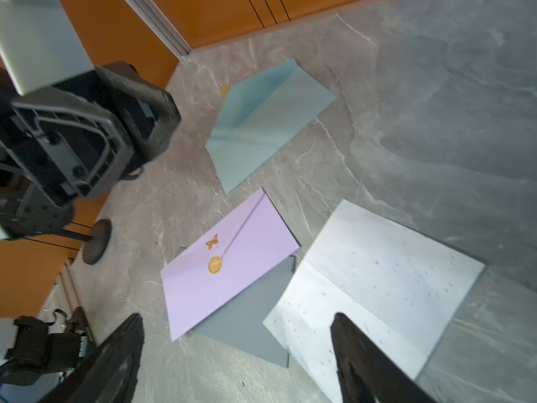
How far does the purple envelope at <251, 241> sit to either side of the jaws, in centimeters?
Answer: Right by 1.8 cm
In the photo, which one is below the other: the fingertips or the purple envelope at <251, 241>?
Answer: The fingertips
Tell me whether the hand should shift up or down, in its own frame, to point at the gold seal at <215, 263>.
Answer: Down
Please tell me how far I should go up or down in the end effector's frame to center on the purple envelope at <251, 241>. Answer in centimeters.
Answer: Down by 10.9 cm
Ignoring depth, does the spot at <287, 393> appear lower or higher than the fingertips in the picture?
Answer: Lower
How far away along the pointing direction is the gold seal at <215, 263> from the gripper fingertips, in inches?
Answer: About 7.8 in
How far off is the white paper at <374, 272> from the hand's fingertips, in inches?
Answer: About 7.7 in
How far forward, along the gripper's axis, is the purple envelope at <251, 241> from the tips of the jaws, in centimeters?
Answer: About 20.0 cm
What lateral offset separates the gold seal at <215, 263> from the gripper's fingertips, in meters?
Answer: Left by 0.034 m
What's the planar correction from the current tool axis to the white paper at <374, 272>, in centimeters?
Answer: Right by 13.9 cm, down by 7.9 cm
